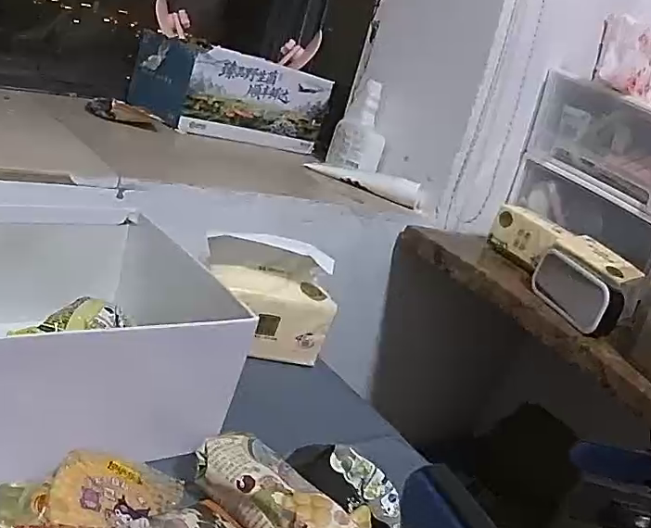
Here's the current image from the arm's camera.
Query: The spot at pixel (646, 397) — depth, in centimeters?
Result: 57.4 centimeters
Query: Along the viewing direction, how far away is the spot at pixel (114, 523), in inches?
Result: 11.1 inches
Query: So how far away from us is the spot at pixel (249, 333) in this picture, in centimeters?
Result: 37.9 centimeters
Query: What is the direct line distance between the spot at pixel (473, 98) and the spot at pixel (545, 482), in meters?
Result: 0.916 meters
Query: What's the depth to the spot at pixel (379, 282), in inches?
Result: 35.5 inches
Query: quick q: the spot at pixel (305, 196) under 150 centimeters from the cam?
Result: Yes
